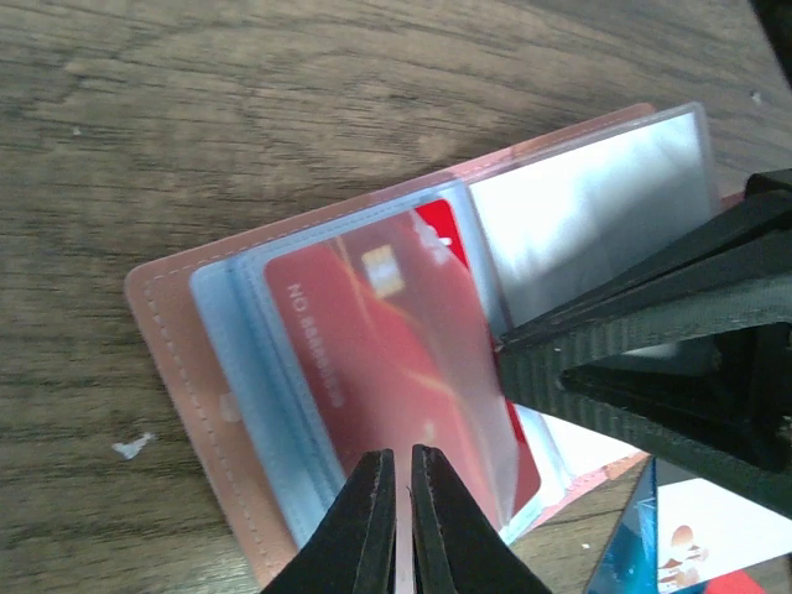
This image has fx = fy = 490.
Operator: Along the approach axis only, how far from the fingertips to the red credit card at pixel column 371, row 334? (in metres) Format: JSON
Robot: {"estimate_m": 0.022}
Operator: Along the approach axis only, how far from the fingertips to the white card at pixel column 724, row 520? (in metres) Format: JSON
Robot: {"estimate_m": 0.056}
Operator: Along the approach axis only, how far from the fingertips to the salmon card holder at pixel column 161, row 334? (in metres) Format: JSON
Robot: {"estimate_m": 0.018}
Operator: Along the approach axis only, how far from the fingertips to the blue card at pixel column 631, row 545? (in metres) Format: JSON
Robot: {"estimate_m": 0.039}
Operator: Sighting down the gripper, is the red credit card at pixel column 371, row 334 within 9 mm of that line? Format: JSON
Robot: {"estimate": false}
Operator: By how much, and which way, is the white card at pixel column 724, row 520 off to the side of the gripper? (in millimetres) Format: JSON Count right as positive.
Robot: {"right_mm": 120}
